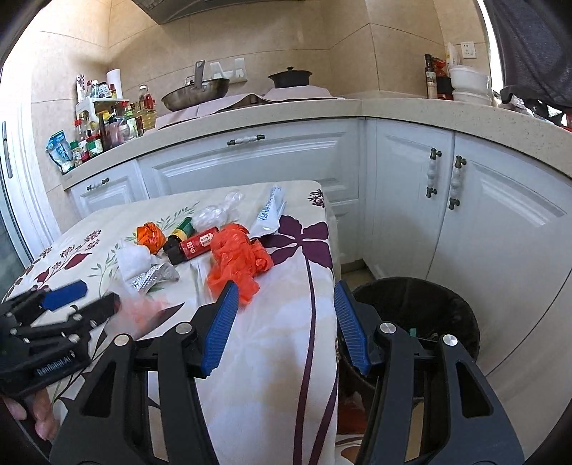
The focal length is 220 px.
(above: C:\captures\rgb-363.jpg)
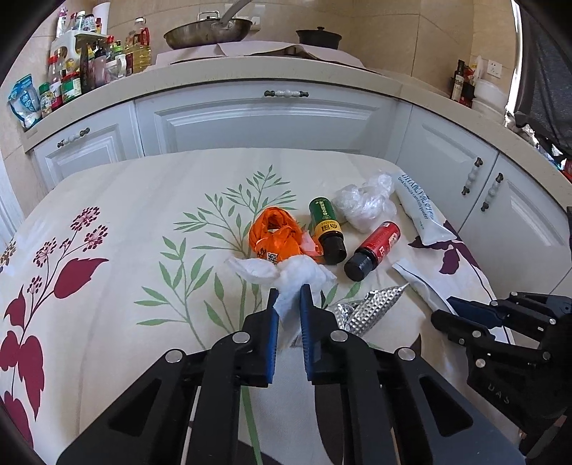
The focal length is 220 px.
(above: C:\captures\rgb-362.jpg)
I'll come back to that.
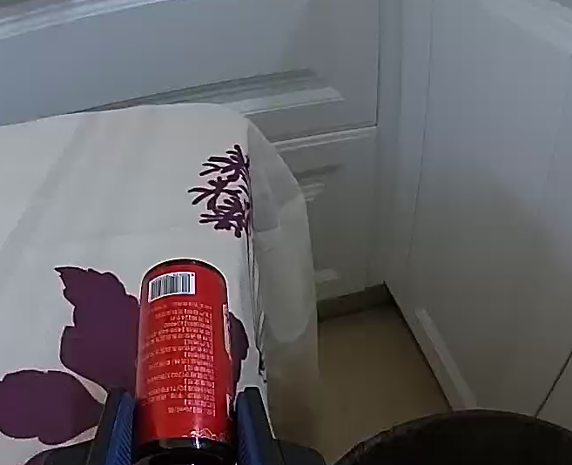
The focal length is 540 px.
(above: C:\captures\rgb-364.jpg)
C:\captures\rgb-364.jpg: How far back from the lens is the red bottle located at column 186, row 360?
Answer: Roughly 0.12 meters.
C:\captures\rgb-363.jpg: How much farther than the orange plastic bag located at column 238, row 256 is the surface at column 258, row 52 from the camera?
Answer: Roughly 0.72 meters.
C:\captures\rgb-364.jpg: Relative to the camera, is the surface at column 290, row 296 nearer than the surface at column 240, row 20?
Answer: Yes.
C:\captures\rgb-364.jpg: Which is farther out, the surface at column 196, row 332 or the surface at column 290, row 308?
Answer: The surface at column 290, row 308.
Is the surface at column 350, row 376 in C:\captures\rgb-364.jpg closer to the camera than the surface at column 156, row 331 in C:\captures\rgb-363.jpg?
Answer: No.
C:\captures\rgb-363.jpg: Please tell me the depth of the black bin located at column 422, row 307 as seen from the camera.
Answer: Roughly 0.38 meters.
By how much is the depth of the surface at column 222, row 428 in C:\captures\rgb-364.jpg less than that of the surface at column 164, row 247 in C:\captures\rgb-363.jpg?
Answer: 0.14 meters.
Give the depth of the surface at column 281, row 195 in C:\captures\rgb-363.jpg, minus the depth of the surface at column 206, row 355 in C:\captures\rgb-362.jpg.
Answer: 0.25 meters.
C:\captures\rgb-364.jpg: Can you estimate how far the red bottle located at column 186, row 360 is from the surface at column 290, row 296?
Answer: Roughly 0.33 meters.
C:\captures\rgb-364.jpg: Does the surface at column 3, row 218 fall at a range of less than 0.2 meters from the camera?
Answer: No.
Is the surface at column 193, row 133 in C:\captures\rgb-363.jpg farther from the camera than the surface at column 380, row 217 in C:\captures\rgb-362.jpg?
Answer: Yes.
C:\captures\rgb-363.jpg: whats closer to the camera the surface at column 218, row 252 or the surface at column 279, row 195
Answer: The surface at column 218, row 252.
